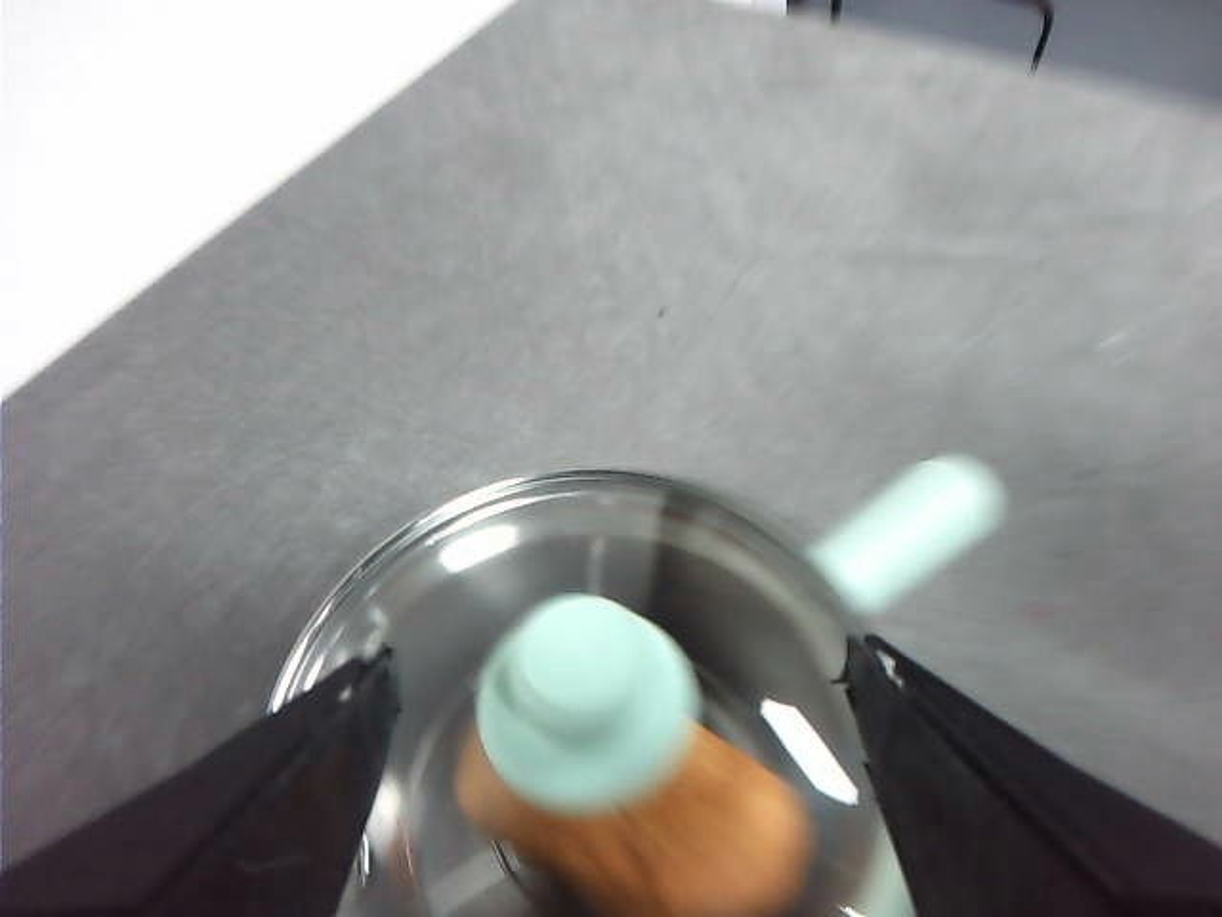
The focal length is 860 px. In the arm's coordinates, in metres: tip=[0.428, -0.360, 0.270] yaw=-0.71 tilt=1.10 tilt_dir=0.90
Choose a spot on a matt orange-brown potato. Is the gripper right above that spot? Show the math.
Matt orange-brown potato: at (661, 830)
Where the gripper would land: (669, 898)
Offset right in the picture: about -0.002 m
Offset up in the picture: about 0.014 m
Picture right, in the arm's axes = (cos(yaw), sin(yaw)) = (cos(-0.71), sin(-0.71)) = (0.758, -0.652)
Picture up, in the arm's axes = (-sin(yaw), cos(yaw)) = (0.652, 0.758)
Move = offset right * picture right + offset up * picture up = -0.002 * (0.758, -0.652) + 0.014 * (0.652, 0.758) = (0.008, 0.012) m
New position = tip + move = (0.428, -0.360) + (0.008, 0.012) = (0.436, -0.348) m
Distance to move = sqrt(0.008^2 + 0.012^2) = 0.014 m
Lined up (within 0.02 m)? 0.014 < 0.02, so yes
